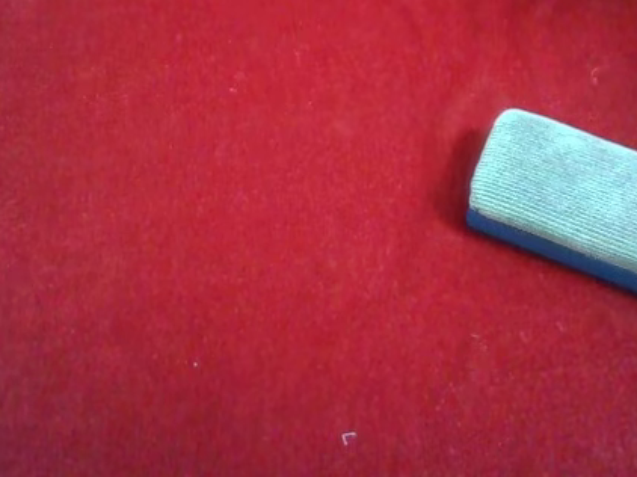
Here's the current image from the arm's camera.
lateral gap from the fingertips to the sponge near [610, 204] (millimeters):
right 118
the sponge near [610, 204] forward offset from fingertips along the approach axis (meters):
0.241
